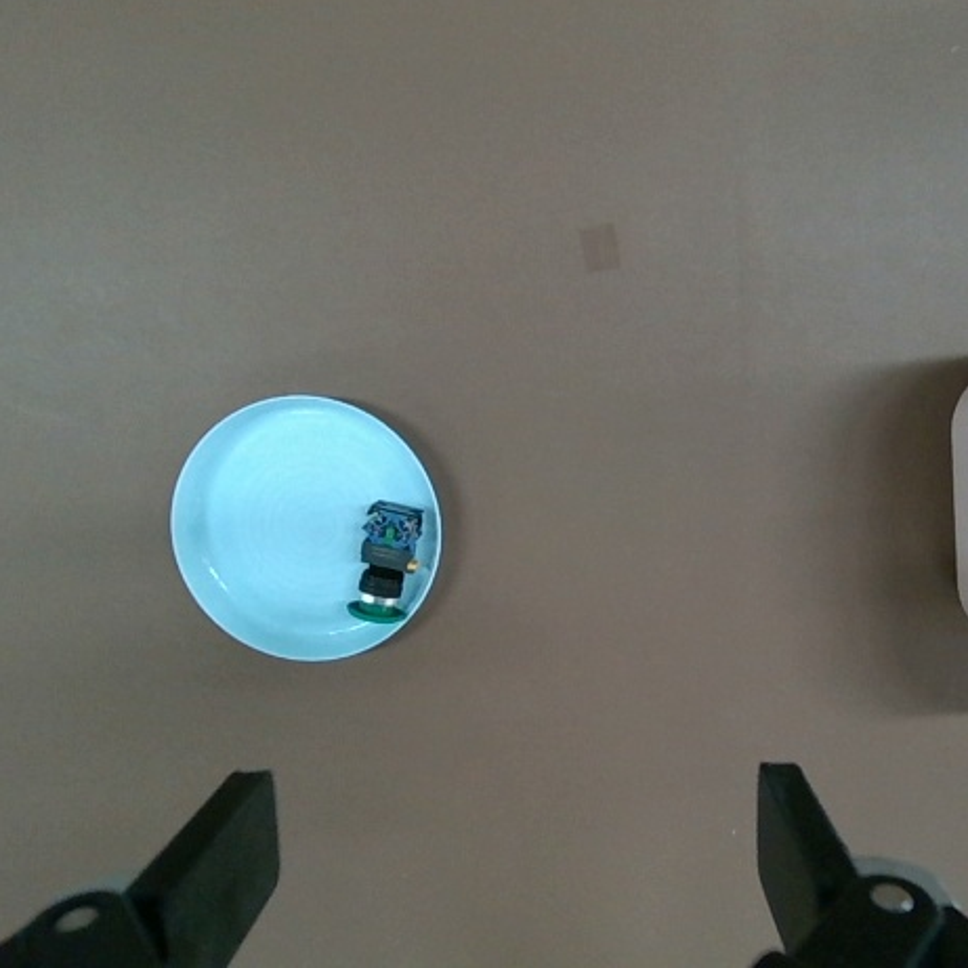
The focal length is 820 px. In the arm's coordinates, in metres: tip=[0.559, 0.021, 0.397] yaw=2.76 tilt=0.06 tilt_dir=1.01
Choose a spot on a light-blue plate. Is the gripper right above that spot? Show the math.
Light-blue plate: at (280, 484)
Where the gripper would land: (565, 475)
Offset right in the picture ≈ -0.198 m
Offset up in the picture ≈ -0.001 m
Picture right, in the arm's axes = (cos(yaw), sin(yaw)) = (cos(2.76), sin(2.76)) = (-0.928, 0.372)
Picture up, in the arm's axes = (-sin(yaw), cos(yaw)) = (-0.372, -0.928)
Move = offset right × picture right + offset up × picture up = -0.198 × (-0.928, 0.372) + (-0.001) × (-0.372, -0.928) = (0.184, -0.073) m
Target = tip + move = (0.559, 0.021) + (0.184, -0.073) = (0.743, -0.052) m
Distance to move = √(0.184² + (-0.073)²) = 0.198 m
Lined up (within 0.02 m)? 0.198 ≥ 0.02, so no
